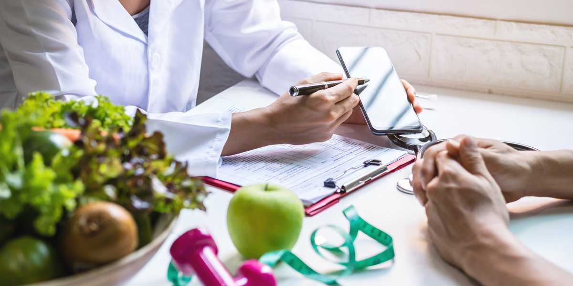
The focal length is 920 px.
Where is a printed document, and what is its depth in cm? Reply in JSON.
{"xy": [304, 166], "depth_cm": 111.5}
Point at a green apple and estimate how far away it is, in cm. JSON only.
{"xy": [264, 219], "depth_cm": 88.8}
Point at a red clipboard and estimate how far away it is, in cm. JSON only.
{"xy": [324, 200], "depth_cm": 102.4}
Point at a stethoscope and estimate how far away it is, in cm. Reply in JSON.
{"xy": [424, 145], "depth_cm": 111.0}
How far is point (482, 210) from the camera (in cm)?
91.3
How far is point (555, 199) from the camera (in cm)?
104.3
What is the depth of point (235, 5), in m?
1.452
